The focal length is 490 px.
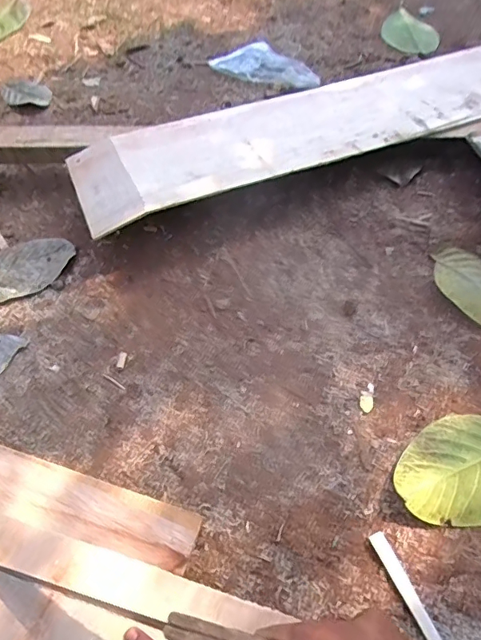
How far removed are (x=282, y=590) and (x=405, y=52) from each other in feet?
3.55

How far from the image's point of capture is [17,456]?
59.8 centimetres

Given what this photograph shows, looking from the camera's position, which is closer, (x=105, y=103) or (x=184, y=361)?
(x=184, y=361)

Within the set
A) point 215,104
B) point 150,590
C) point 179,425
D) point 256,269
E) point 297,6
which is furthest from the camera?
point 297,6

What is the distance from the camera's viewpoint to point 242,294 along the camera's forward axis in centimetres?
72.8

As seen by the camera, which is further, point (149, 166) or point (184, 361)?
point (149, 166)

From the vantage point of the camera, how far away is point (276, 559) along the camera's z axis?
0.53 m

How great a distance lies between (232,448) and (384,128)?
1.996ft

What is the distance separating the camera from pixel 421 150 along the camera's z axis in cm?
84.0

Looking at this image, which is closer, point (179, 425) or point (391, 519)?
point (391, 519)

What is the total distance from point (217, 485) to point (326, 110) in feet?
2.20

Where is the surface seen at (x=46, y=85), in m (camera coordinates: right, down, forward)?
(-0.411, -0.497, 1.034)

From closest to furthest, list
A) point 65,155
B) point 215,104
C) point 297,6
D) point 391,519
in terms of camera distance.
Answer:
point 391,519 → point 65,155 → point 215,104 → point 297,6

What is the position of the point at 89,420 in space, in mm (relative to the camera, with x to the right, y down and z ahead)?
(-196, 130, 632)

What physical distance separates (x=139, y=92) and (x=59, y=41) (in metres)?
0.30

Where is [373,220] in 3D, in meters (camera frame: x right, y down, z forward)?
(0.218, -0.163, 0.798)

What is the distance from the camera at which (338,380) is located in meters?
0.65

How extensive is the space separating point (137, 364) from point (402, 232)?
0.46 m

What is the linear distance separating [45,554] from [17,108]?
90.4cm

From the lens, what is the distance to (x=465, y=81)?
93.0 centimetres

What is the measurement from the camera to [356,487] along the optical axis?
56.9cm

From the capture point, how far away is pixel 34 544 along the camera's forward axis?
18.76 inches

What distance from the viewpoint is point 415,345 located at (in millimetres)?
669
